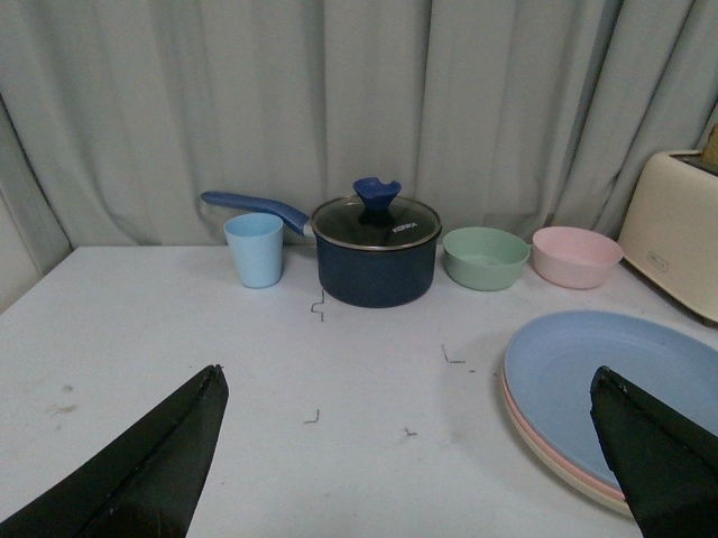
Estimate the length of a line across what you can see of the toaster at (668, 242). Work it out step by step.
True span ≈ 19.1 cm
Opposite edges: (668, 152), (668, 293)
Span in the image = 293 - 152 = 141 px
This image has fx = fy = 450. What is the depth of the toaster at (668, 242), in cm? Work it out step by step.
Depth = focal length · true span / span in the image = 450 · 19.1 / 141 = 61.0 cm
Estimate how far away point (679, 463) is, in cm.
7.6
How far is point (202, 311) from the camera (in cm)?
57.4
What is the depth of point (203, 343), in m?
0.519
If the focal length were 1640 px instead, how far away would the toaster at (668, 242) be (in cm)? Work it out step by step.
Depth = focal length · true span / span in the image = 1640 · 19.1 / 141 = 222.2 cm
